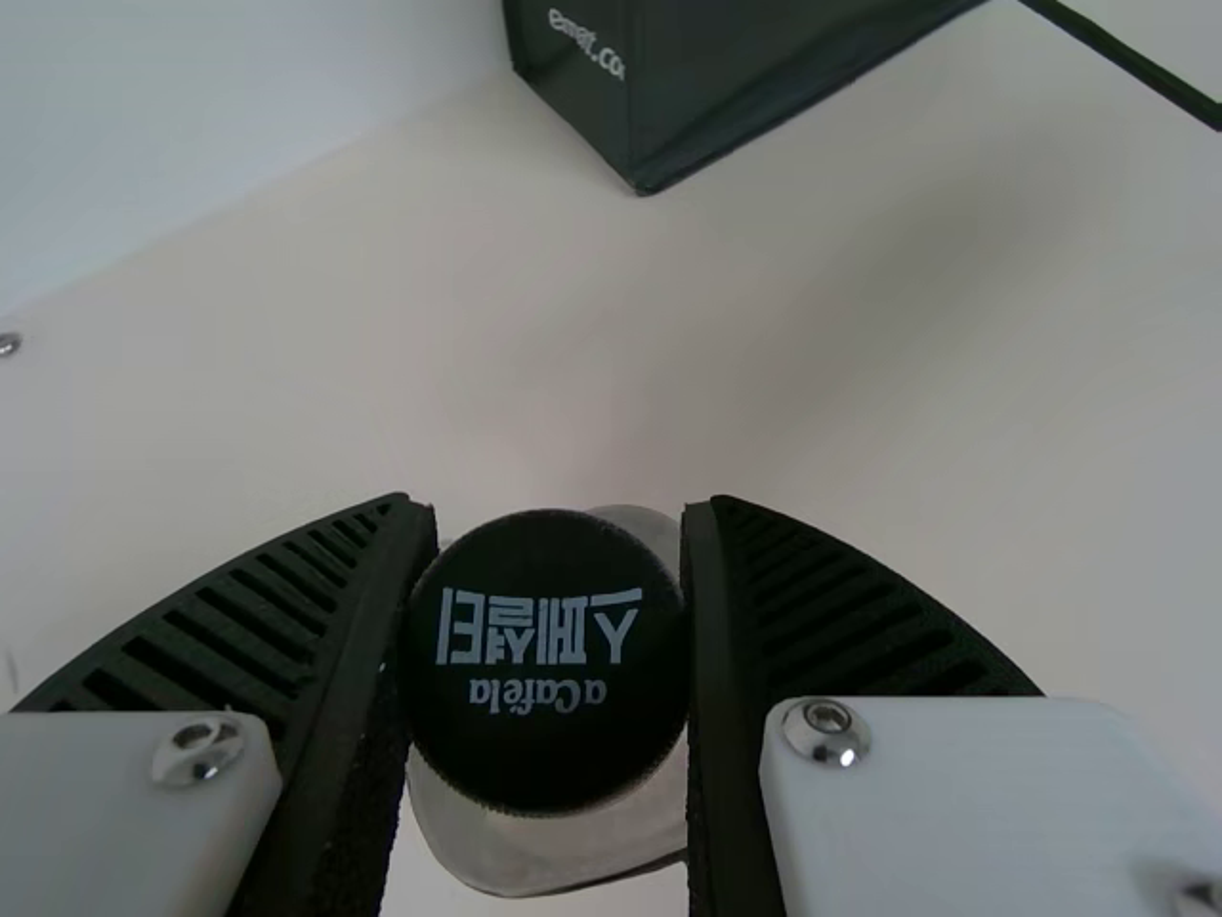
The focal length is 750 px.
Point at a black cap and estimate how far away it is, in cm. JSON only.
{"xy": [545, 629], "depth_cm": 9.6}
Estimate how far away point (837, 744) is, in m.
0.067
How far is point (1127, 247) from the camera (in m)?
0.372
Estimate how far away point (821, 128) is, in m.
0.413
